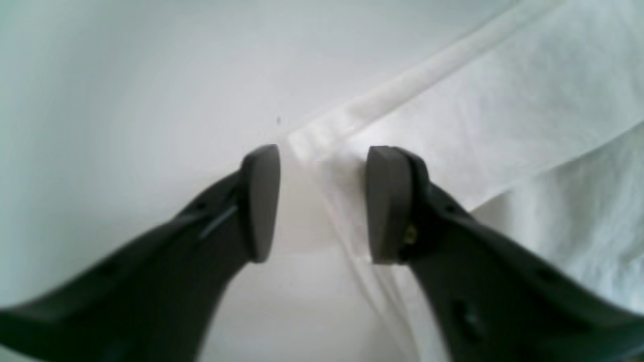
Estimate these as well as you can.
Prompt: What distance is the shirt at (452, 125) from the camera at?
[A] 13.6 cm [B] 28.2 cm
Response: [A] 13.6 cm

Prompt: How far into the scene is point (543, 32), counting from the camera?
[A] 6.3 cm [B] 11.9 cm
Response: [B] 11.9 cm

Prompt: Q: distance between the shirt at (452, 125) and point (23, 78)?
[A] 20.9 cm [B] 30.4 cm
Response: [B] 30.4 cm

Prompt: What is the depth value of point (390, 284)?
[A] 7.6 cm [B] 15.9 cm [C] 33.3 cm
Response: [B] 15.9 cm

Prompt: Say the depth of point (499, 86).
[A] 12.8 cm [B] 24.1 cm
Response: [A] 12.8 cm

